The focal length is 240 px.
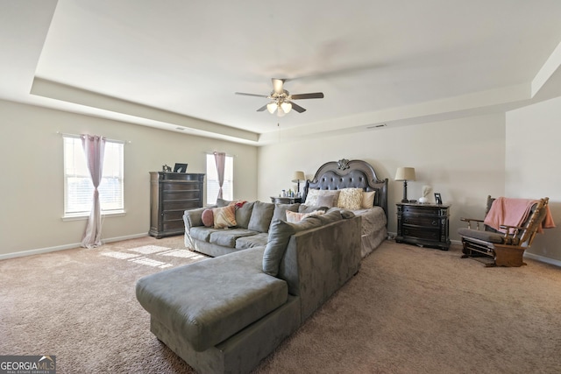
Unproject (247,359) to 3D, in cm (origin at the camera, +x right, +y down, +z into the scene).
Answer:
(-20, 107, 147)

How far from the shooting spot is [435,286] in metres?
2.78

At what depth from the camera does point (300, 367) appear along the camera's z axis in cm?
156

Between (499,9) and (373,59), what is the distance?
1130mm

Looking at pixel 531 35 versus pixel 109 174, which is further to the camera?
pixel 109 174

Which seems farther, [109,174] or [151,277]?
[109,174]

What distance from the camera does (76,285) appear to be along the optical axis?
2791mm

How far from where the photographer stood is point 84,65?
304 centimetres

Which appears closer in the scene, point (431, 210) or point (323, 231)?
point (323, 231)

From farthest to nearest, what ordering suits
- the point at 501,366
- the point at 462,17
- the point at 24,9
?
1. the point at 462,17
2. the point at 24,9
3. the point at 501,366

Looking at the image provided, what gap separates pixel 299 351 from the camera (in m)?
1.70

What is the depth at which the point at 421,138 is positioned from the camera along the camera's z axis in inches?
196

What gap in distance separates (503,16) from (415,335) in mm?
2905

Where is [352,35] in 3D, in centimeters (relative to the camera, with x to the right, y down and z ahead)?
(74, -155, 242)

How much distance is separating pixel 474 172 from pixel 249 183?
571 centimetres

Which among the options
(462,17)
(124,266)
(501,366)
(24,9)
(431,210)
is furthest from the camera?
(431,210)

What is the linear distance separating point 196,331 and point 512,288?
344 cm

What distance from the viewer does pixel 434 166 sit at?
4848 millimetres

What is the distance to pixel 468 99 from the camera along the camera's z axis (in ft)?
13.0

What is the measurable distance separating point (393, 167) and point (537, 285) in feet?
9.90

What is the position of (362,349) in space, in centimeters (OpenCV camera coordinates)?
(60, 119, 173)

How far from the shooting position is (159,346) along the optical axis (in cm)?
177

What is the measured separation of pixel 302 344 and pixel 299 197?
189 inches
